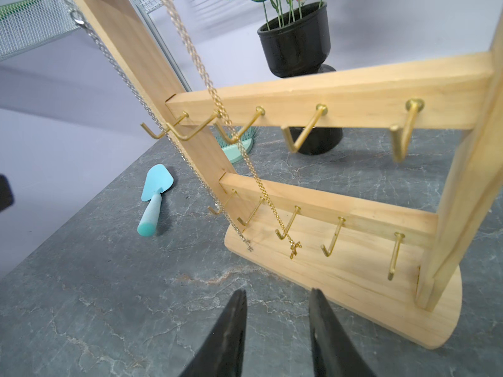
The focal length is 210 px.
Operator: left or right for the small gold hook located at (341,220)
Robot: From what I can see, right.
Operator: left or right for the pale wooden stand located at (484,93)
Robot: From what I can see, right.
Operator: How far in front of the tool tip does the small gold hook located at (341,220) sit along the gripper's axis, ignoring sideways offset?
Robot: Approx. 7.1 centimetres.
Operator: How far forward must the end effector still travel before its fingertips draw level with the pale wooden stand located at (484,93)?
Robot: Approximately 1.3 centimetres.
